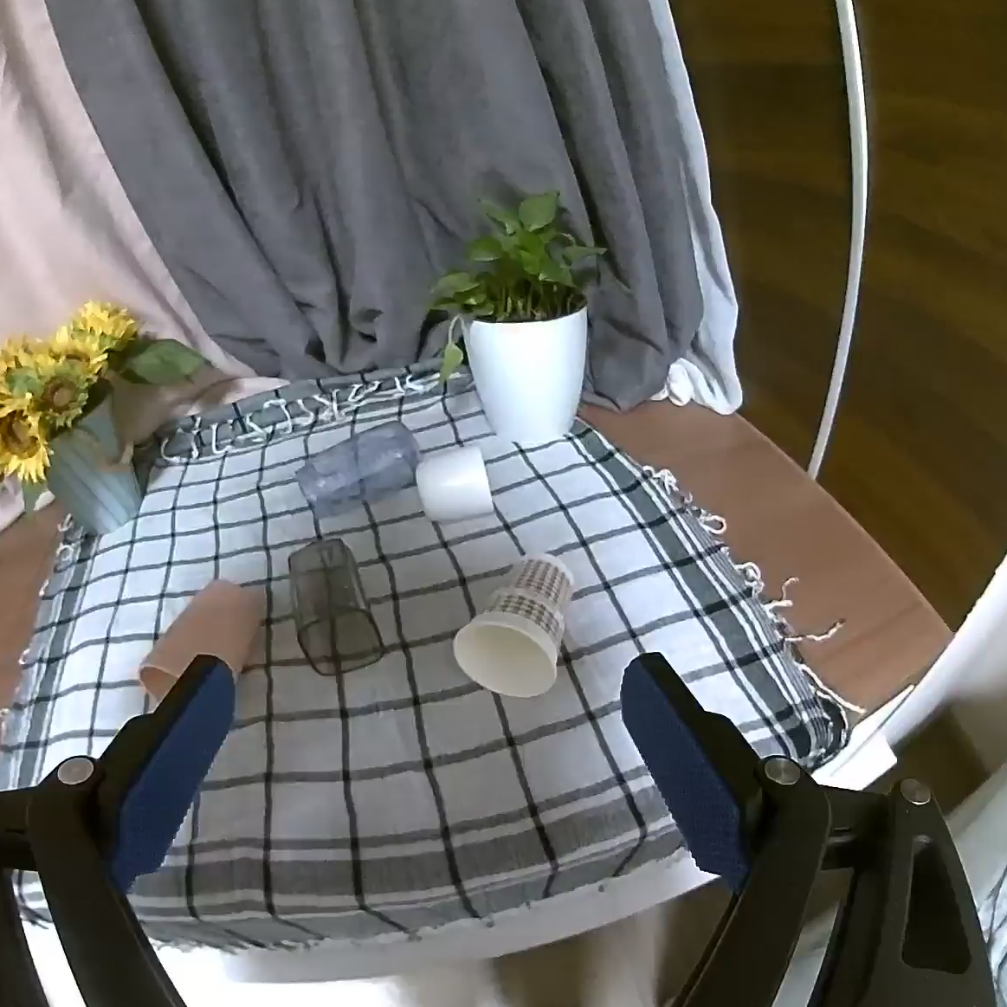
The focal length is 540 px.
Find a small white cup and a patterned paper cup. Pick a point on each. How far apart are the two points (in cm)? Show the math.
Small white cup: pixel (455, 490), depth: about 48.8 cm
Patterned paper cup: pixel (507, 646), depth: about 34.5 cm
Offset across the image: about 11.3 cm
Depth offset = 48.8 - 34.5 = 14.3 cm
Total distance = sqrt(offset across the image^2 + depth offset^2) = sqrt(11.3^2 + 14.3^2) = 18.2 cm
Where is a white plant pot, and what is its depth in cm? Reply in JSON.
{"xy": [527, 369], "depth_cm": 53.5}
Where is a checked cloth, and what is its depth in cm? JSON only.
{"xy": [397, 798], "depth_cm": 31.8}
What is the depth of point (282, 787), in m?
0.332
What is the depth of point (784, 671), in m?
0.326
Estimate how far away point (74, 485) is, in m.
0.547
